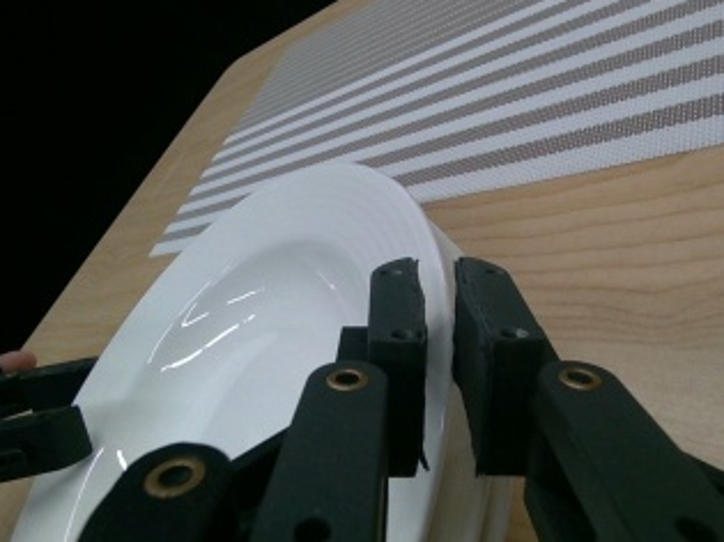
dist the plate at (288,281) to the point at (463,272) (cm): 12.0
measured depth of the plate at (288,281) (cm): 20.8
the point at (713,127) vs the point at (463,272) depth delta (cm): 6.9
